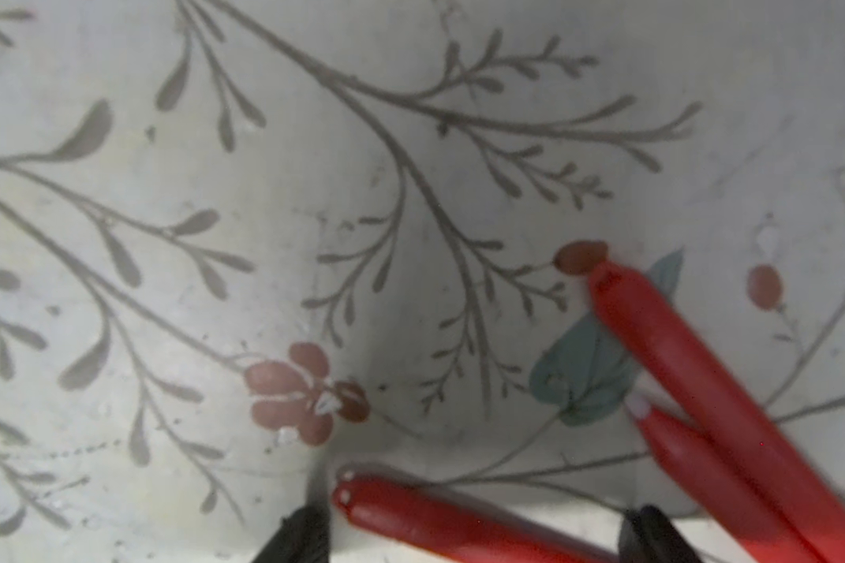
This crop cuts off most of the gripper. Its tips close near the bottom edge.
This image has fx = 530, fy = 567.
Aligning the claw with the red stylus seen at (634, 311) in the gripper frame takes 0.9 in right and 1.6 in up.
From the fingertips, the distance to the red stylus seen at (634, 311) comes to 1.9 in.
